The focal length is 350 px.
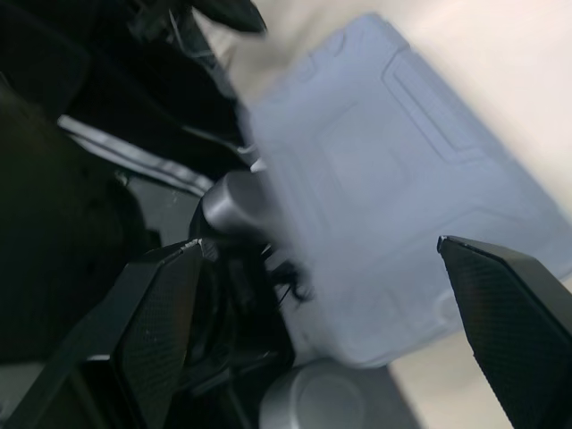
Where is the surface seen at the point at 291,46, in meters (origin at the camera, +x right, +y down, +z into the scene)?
(0.004, -0.152, 0.322)

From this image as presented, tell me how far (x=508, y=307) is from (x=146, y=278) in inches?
2.83

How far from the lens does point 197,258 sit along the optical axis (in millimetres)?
97

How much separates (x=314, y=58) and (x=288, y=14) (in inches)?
5.19

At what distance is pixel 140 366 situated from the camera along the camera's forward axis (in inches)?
2.41

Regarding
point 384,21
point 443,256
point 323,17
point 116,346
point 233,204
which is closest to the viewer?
point 116,346

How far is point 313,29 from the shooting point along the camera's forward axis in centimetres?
31.1

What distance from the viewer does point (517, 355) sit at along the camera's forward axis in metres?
0.067

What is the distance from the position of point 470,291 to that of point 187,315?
0.070 m

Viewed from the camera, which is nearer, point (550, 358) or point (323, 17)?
point (550, 358)

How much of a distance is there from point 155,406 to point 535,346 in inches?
2.79

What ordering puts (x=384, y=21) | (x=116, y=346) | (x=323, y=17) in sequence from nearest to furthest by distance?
1. (x=116, y=346)
2. (x=384, y=21)
3. (x=323, y=17)

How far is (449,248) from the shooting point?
95mm

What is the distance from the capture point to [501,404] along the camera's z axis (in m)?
0.072

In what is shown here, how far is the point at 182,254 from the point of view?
0.277 ft

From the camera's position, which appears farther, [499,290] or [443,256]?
[443,256]

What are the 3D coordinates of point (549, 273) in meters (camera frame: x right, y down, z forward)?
(0.052, 0.012, 0.068)

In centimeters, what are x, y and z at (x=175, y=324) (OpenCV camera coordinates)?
(-2.5, 2.5, 7.8)

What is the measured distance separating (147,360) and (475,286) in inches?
2.89

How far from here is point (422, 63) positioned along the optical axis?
19.8 centimetres

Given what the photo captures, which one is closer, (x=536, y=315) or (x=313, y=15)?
(x=536, y=315)

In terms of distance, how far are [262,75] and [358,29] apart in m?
0.132

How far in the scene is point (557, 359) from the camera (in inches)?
2.32
